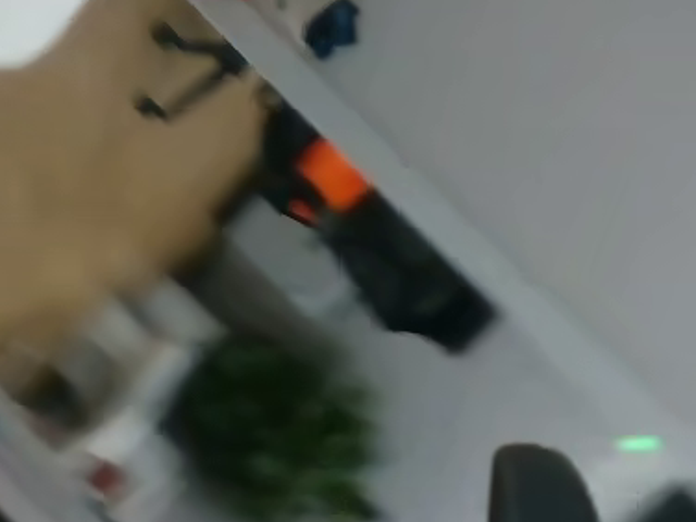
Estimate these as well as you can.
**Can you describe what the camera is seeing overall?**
The view is tilted and blurry, showing a room with pale grey surfaces and a tan area at the upper left. A dark object with a bright patch of colour lies along a pale edge near the middle, and there is leafy foliage below it. Dark gripper tips show at the bottom right edge.

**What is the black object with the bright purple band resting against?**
The band on the black object is orange, not purple, and the object appears to lie along a pale grey edge.

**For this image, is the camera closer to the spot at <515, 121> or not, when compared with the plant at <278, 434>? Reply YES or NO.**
YES

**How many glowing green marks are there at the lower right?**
There is one glowing green mark.

